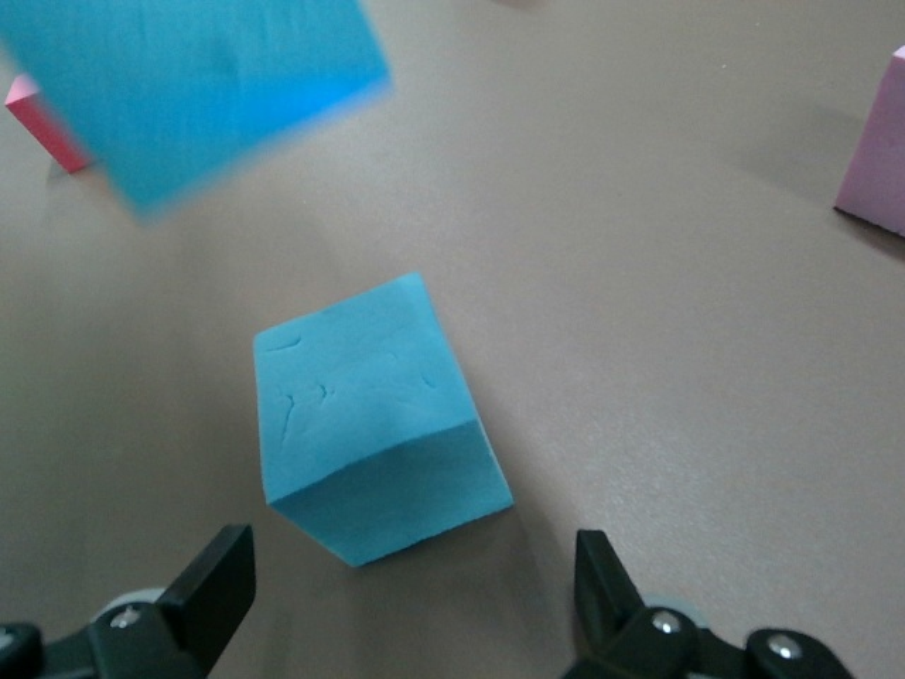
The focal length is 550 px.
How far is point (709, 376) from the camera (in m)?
0.196
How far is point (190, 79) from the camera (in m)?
0.115
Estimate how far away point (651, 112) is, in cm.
29.8
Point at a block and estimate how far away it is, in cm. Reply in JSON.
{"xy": [378, 460], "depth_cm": 13.8}
